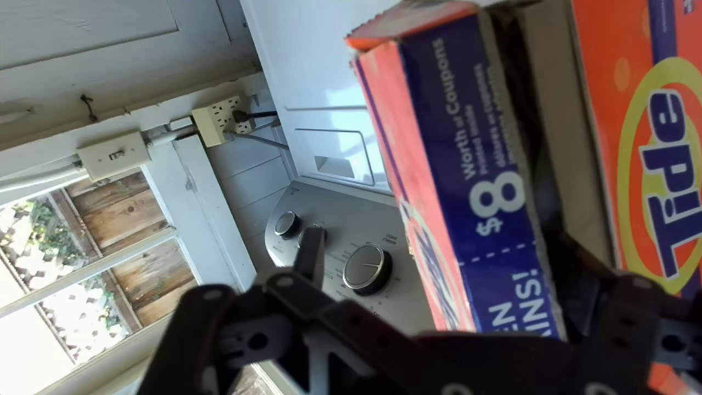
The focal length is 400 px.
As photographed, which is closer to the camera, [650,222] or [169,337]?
[169,337]

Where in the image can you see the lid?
[409,22]

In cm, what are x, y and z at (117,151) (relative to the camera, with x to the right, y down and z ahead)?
(-45.6, -9.1, 77.4)

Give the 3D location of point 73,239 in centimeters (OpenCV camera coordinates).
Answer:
(-141.5, 20.3, 202.9)

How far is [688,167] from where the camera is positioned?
0.754ft

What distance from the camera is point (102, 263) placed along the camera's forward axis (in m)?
0.841

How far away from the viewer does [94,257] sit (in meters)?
2.089

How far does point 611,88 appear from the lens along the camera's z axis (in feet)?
0.590

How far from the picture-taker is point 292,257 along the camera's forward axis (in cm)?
67.4

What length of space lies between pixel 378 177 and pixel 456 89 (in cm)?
51.1

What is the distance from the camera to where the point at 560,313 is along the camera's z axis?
5.62 inches

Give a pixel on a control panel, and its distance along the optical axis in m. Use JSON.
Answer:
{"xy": [351, 241], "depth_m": 0.598}

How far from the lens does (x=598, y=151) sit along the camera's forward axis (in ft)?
0.569

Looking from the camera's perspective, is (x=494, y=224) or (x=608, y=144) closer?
(x=494, y=224)

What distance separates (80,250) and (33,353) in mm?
529

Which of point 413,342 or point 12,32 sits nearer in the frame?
point 413,342

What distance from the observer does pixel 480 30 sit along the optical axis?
0.393 ft

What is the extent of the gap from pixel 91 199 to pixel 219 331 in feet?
7.746

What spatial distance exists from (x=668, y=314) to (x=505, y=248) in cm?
4.6
